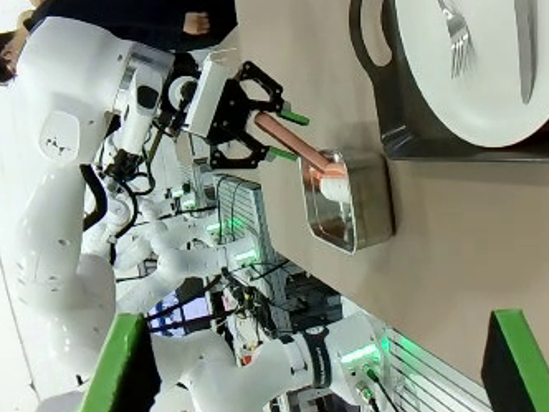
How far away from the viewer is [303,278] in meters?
2.439

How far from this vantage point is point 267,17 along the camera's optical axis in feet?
3.537

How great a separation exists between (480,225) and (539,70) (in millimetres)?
187

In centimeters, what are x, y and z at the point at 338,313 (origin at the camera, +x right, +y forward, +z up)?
(25.3, 239.5, -43.7)

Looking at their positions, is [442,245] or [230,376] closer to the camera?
[442,245]

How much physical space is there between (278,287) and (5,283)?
3147 millimetres

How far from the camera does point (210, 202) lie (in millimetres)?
3692

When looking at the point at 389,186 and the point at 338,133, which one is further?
the point at 338,133

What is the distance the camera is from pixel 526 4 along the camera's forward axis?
15.08 inches

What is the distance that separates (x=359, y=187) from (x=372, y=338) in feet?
1.997

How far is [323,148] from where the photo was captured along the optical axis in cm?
90.5

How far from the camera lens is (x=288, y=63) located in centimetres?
99.9

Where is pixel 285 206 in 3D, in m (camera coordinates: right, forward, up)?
(0.021, 1.177, 0.000)

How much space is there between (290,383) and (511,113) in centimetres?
87.1

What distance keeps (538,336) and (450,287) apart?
0.144m

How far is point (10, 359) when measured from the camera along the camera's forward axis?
4530 millimetres

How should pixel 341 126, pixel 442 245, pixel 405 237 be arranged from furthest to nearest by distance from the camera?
pixel 341 126
pixel 405 237
pixel 442 245

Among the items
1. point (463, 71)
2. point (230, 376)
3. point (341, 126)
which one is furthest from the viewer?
point (230, 376)

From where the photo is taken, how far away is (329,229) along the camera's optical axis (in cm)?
84.7

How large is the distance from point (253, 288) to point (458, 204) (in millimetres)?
1832

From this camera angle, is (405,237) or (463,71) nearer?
(463,71)

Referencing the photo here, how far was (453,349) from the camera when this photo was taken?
0.624 m

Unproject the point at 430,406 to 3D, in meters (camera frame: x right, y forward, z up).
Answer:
(0.281, 1.040, -0.373)
